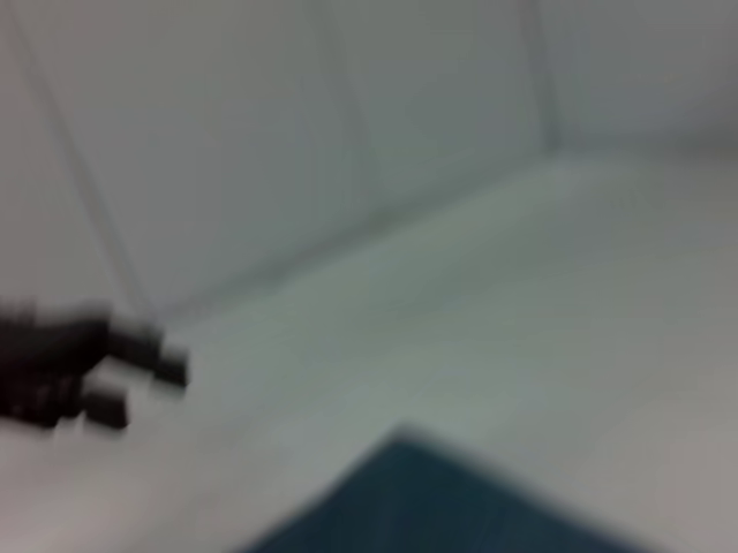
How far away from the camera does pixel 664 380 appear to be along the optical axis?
1.293ft

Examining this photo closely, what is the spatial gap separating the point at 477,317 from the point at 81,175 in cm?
37.1

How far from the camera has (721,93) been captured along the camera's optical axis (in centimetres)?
69.1

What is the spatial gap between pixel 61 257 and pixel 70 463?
221mm

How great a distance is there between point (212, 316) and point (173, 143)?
166 mm

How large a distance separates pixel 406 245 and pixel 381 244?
3.4 cm

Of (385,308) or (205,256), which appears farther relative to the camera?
(205,256)

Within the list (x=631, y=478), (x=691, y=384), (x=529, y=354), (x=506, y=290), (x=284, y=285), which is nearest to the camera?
(x=631, y=478)

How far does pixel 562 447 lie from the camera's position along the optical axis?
36.4 cm

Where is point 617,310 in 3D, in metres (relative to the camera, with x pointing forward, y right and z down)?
(0.479, 0.165, 0.022)

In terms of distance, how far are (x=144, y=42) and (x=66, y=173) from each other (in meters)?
0.135

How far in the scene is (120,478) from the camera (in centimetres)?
44.4

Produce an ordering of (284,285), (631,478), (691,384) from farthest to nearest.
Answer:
(284,285) > (691,384) > (631,478)

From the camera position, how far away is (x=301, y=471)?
402 millimetres

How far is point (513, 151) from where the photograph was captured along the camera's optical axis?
2.816 ft

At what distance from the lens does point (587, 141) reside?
843 mm

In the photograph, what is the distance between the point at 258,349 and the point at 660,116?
0.497m

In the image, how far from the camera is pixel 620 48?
29.82 inches

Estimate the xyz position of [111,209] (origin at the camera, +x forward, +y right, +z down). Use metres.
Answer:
(0.640, -0.241, -0.063)

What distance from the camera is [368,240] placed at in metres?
0.749

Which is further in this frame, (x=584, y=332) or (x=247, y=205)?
(x=247, y=205)

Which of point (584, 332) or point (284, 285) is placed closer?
point (584, 332)

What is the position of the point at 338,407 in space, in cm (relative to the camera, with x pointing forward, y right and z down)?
(45.7, -2.5, 8.4)
